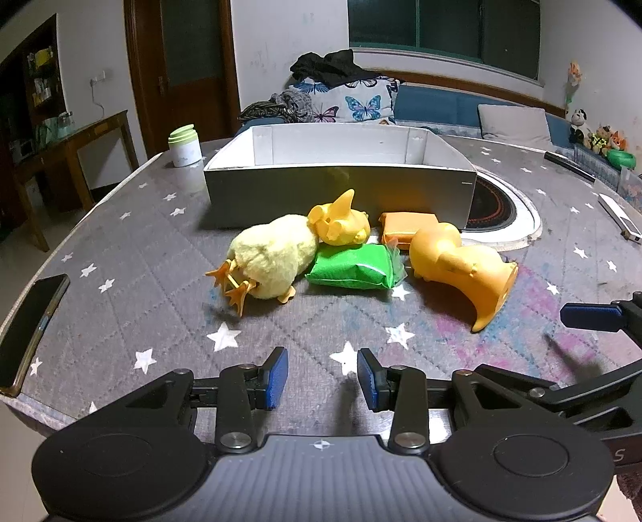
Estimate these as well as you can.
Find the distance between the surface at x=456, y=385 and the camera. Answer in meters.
0.085 m.
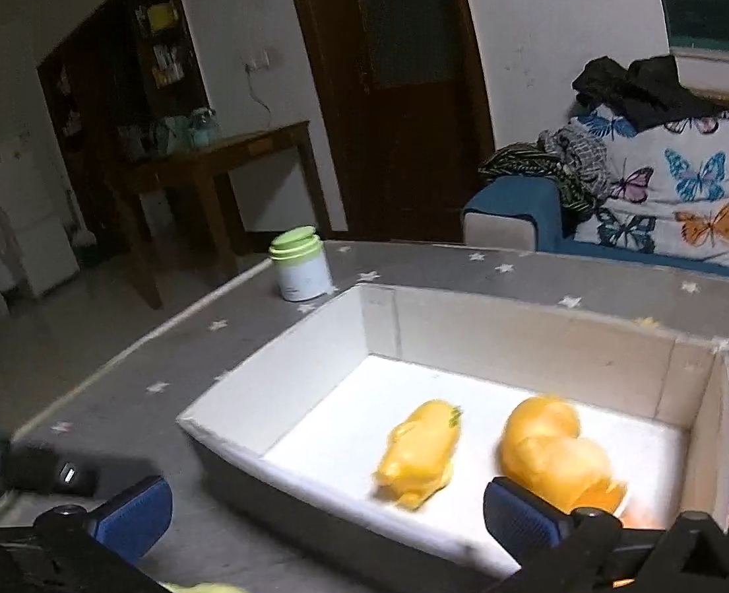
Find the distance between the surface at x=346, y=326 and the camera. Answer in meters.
0.389 m.
